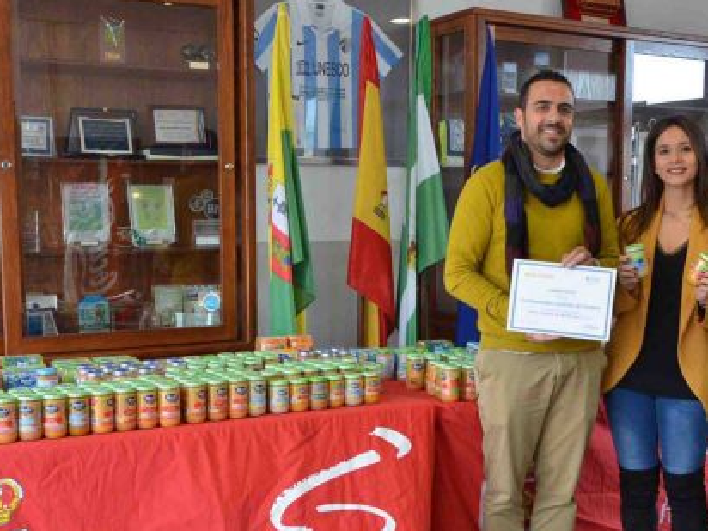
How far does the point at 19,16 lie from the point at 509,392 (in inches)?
88.5

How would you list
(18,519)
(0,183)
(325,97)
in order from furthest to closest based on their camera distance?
(325,97)
(0,183)
(18,519)

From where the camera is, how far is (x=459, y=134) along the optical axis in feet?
14.9

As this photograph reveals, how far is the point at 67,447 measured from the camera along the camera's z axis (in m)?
2.35

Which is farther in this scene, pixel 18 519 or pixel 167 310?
pixel 167 310

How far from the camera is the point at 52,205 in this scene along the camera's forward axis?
3608 millimetres

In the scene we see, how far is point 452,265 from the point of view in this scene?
264 cm

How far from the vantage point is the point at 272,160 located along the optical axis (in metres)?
3.76

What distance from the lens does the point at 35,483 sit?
2310 millimetres

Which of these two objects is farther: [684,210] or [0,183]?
[0,183]

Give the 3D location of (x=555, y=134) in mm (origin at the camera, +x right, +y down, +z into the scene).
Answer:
(586, -379, 2579)

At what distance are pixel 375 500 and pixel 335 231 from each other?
210 centimetres

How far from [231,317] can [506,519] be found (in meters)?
1.49

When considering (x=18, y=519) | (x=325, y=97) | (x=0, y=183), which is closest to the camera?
(x=18, y=519)

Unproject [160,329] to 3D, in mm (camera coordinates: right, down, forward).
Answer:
(-775, 256, 3617)

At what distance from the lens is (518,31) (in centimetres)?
446

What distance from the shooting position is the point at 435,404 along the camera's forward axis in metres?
2.81

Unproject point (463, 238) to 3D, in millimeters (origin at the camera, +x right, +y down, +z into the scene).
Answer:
(323, -81, 2636)

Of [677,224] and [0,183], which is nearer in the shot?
[677,224]

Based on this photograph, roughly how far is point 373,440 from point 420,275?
1.69m

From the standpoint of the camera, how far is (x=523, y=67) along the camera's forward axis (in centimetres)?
469

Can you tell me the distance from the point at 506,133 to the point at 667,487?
236cm

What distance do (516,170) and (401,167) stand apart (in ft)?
6.99
